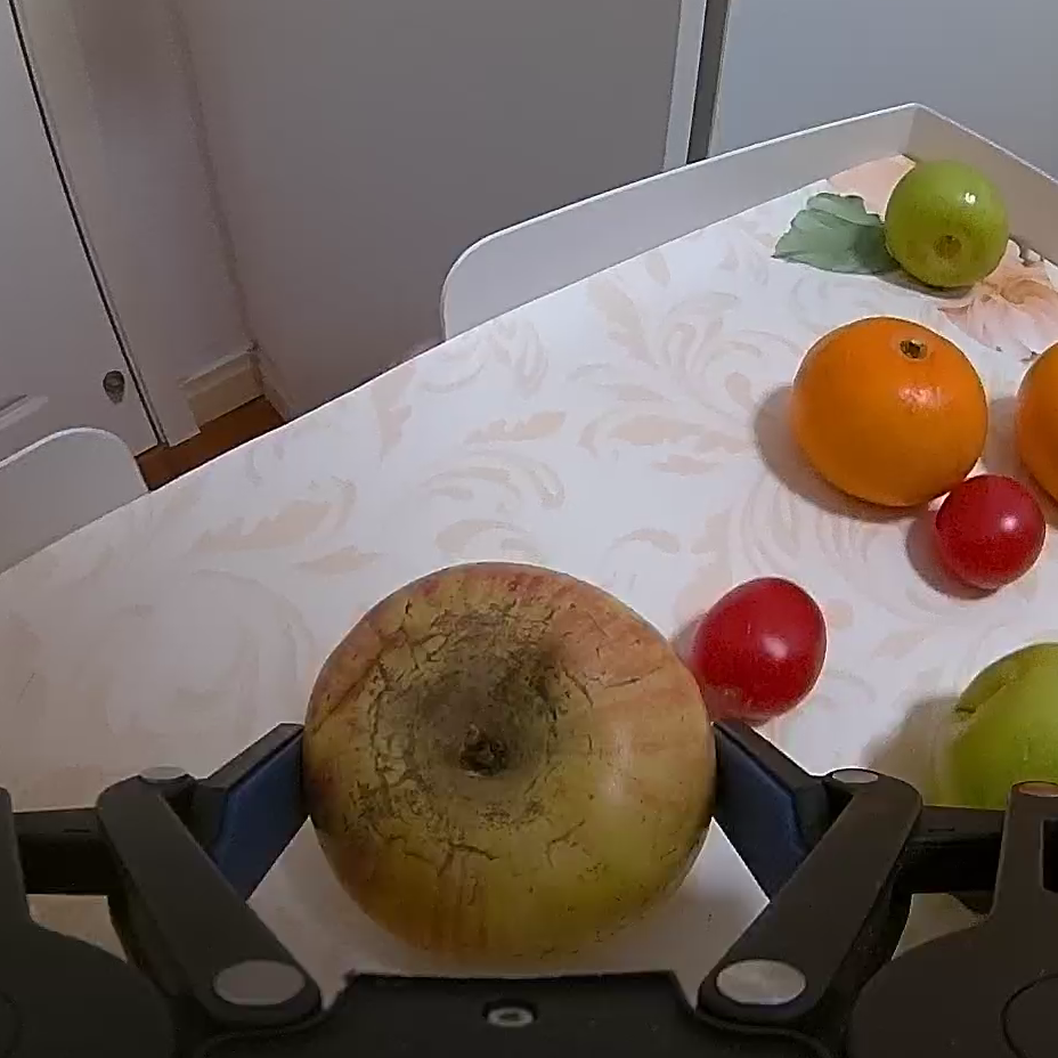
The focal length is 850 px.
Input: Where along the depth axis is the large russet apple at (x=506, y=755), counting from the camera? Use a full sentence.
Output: In camera coordinates, the large russet apple at (x=506, y=755) has a depth of 0.121 m.
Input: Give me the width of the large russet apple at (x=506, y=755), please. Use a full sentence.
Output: Side to side, the width of the large russet apple at (x=506, y=755) is about 0.064 m.
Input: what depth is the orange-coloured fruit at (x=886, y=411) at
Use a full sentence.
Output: The camera sees the orange-coloured fruit at (x=886, y=411) at a depth of 0.209 m.
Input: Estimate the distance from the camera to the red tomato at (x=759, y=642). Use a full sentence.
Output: The photo places the red tomato at (x=759, y=642) at a depth of 0.182 m.
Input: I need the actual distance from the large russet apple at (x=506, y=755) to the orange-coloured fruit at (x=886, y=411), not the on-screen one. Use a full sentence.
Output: The direct distance between the large russet apple at (x=506, y=755) and the orange-coloured fruit at (x=886, y=411) works out to 0.149 m.
